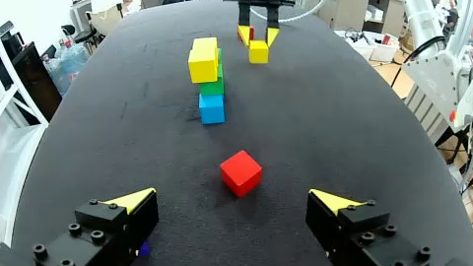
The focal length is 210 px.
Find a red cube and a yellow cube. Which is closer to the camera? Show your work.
Red cube: at (239, 170), depth ~ 19.4 cm
Yellow cube: at (203, 70), depth ~ 23.2 cm
Depths: 19.4 < 23.2
Closer to the camera: red cube
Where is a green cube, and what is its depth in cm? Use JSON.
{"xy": [214, 88], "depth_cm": 26.4}
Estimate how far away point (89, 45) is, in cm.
189.2
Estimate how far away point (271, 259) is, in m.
0.16
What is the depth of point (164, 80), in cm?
35.5
